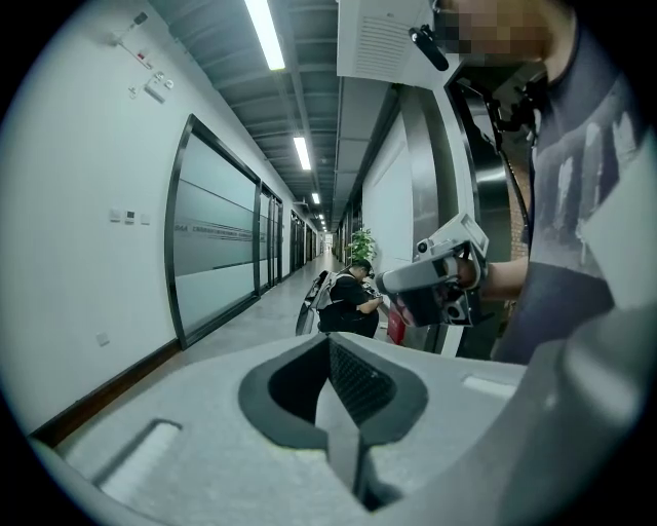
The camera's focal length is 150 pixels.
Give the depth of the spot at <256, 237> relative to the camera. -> 10.1 feet
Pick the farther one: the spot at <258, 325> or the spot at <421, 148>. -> the spot at <258, 325>
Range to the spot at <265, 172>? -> 10.8 feet
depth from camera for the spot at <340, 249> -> 15.0 feet
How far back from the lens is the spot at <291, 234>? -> 15.2 feet
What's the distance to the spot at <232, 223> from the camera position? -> 7.5 feet
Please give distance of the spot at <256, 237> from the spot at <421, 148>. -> 10.3 feet
